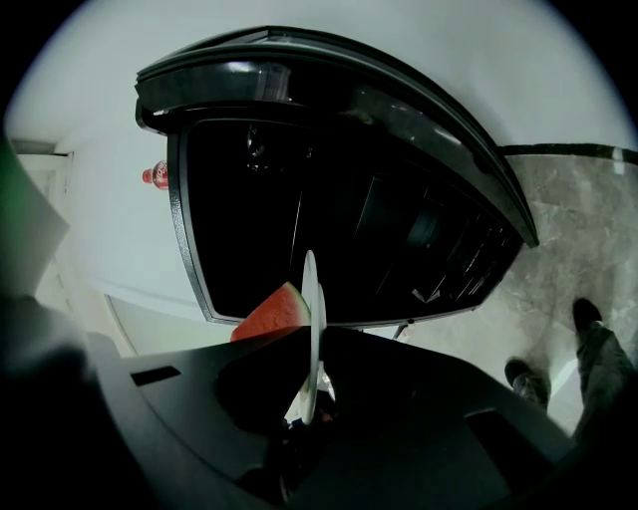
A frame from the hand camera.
**Question:** which one is more distant the spot at [249, 143] or the spot at [367, 198]
**Answer:** spot at [367, 198]

**Question:** How far into the scene is the spot at [381, 120], counting from the camera? Answer in centimeters. Roughly is fine. Digits only.
**Answer:** 10

**Question:** I need to know which of the spot at [251, 142] and the spot at [180, 270] is farther from the camera.
**Answer:** spot at [180, 270]

**Question:** distance the spot at [367, 198] and the spot at [249, 143]
Answer in centimeters. Roughly is fine. Digits only.
**Answer:** 42

**Question:** Which one is closer to the lens, the spot at [427, 303] or the spot at [202, 289], in this image?
**Answer:** spot at [202, 289]

**Question:** How far is the spot at [427, 303] to the spot at [202, 289]? Answer in centimeters. Roughly is fine. Digits only.
**Answer:** 60

